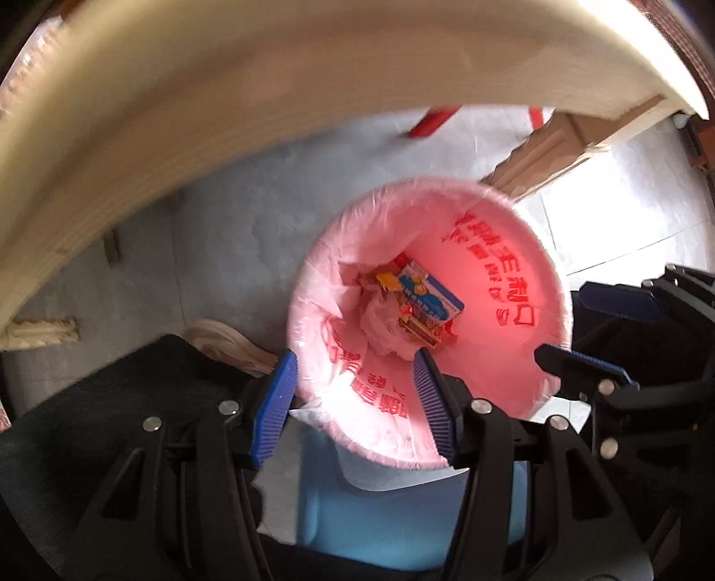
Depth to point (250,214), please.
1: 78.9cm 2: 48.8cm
2

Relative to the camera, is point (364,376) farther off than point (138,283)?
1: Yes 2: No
2

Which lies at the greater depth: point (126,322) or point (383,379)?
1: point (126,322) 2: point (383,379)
1

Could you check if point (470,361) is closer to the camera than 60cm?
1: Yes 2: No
1

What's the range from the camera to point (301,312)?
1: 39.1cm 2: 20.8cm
2

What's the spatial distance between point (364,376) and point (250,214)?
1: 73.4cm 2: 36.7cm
2

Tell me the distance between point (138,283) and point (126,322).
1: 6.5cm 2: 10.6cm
2

